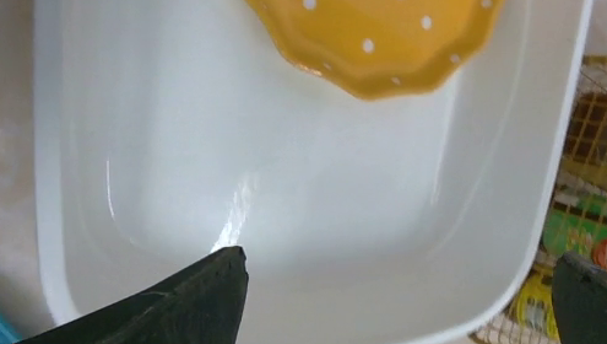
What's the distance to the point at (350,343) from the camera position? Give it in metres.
0.289 m.

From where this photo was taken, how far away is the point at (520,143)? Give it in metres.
0.333 m.

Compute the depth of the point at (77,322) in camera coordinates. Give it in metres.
0.099 m.

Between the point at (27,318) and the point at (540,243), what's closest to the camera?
The point at (27,318).

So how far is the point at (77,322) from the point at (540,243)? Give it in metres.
0.327 m.

